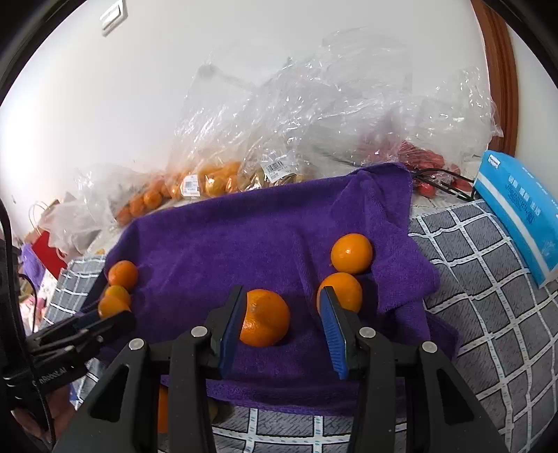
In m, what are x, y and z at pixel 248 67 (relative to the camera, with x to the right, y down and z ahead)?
(-0.060, -0.297, 0.286)

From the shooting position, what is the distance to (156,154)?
0.41 metres

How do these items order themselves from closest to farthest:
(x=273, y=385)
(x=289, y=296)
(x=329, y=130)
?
1. (x=273, y=385)
2. (x=289, y=296)
3. (x=329, y=130)

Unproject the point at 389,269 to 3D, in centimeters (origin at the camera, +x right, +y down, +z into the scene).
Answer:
(7.0, 2.1, 12.9)

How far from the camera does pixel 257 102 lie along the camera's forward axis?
0.29 meters

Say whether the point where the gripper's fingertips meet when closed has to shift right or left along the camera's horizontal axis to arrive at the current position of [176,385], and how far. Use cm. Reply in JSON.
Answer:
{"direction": "left", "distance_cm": 3.3}

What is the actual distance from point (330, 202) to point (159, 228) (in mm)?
230

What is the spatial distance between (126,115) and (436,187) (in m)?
0.61

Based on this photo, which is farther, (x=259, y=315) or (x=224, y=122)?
(x=224, y=122)

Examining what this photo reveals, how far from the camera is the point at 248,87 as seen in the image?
0.911ft

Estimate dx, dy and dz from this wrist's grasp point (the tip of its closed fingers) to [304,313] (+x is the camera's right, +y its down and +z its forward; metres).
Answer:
(0.015, 0.020, 0.021)

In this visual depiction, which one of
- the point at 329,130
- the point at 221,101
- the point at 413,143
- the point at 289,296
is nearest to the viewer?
the point at 289,296

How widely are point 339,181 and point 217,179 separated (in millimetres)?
192

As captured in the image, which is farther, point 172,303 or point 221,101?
point 221,101

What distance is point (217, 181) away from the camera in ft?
1.04

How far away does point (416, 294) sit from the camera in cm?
10.4

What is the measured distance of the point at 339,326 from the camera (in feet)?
0.27

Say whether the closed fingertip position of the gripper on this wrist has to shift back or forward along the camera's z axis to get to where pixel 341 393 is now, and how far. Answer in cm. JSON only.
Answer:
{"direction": "back", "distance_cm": 4.8}

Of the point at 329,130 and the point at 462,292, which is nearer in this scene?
the point at 462,292

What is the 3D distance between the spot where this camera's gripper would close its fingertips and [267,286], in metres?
0.05

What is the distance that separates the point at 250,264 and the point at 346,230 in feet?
0.31

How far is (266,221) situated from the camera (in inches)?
9.64

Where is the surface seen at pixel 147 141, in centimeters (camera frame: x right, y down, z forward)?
(-31.1, -22.0, 38.5)

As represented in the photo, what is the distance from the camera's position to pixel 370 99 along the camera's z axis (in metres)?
0.18

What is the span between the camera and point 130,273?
8.03 inches

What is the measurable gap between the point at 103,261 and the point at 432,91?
2.244 ft

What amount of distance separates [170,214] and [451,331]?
328 millimetres
